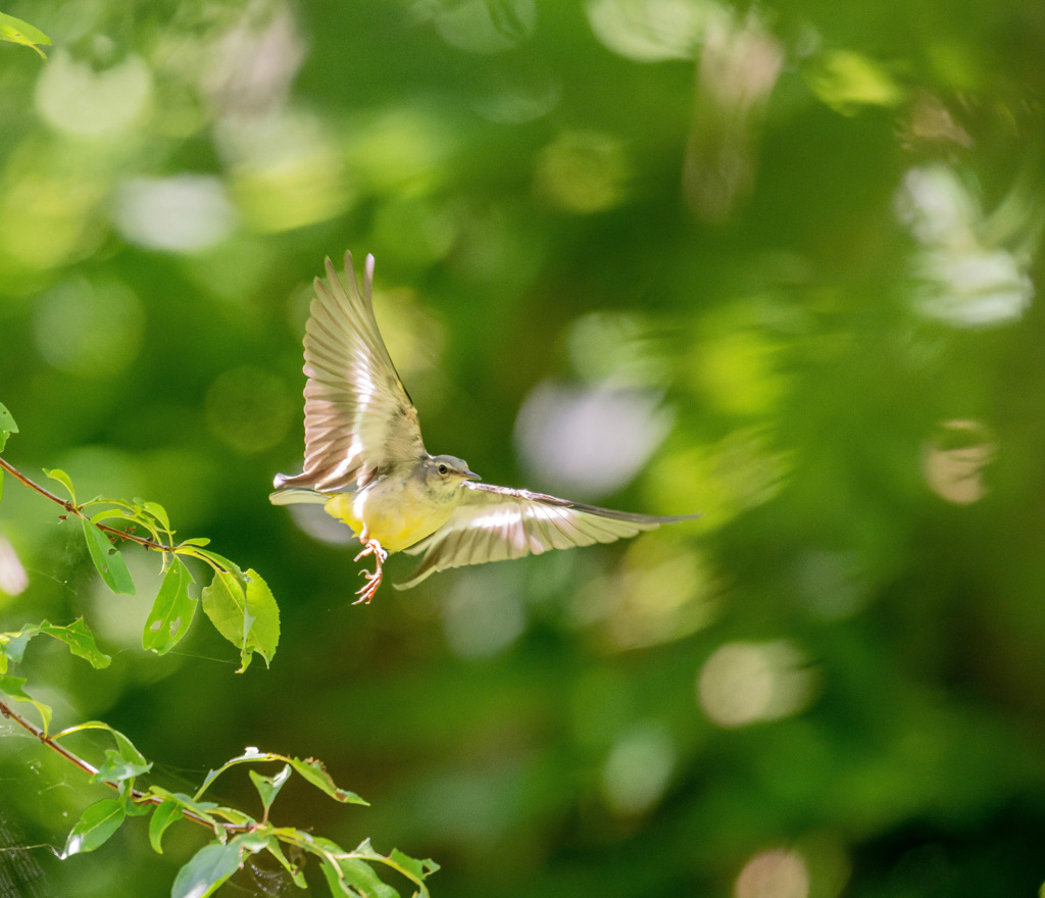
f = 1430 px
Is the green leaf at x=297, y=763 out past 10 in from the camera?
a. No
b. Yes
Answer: b
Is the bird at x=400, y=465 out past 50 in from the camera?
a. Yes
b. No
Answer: b
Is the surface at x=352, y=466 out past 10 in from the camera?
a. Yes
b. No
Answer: a
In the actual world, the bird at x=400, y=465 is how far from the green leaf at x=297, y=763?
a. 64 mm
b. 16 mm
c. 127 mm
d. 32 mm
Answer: c
